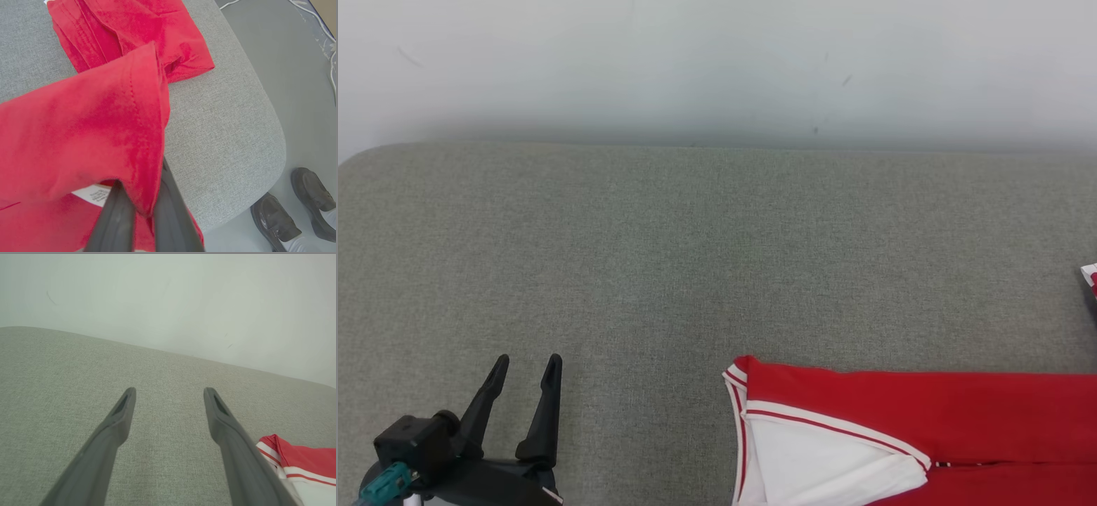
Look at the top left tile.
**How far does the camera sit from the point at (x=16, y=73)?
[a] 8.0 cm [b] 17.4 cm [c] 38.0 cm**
[b] 17.4 cm

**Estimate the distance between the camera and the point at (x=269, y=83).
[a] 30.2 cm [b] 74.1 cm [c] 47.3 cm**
[b] 74.1 cm

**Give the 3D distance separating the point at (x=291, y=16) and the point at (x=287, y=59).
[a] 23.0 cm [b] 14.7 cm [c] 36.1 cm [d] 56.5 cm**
[a] 23.0 cm

